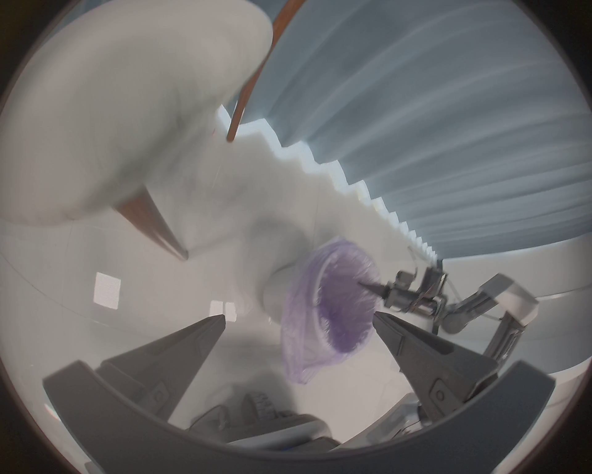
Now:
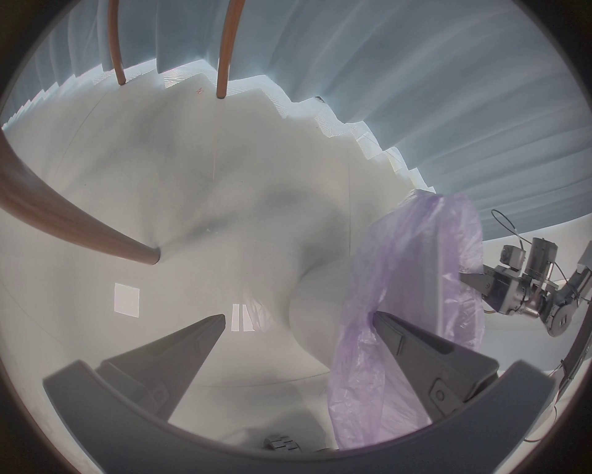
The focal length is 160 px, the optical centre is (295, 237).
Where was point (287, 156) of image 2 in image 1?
[273, 192]
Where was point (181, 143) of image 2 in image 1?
[201, 178]
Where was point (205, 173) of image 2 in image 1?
[218, 203]
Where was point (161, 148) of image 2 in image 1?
[185, 180]
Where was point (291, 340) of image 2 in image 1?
[266, 317]
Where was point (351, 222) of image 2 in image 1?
[314, 241]
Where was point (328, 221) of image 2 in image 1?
[297, 240]
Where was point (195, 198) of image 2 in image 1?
[211, 220]
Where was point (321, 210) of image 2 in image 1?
[293, 232]
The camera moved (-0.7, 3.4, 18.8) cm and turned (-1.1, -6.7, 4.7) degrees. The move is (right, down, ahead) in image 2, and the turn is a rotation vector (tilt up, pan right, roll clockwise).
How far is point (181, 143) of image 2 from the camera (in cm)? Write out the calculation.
Same point in image 1: (201, 178)
Lens distortion: too large to triangulate
Depth by eye ≈ 26.6 cm
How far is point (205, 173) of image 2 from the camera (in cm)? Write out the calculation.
Same point in image 1: (218, 203)
Lens distortion: too large to triangulate
Depth by eye ≈ 28.3 cm
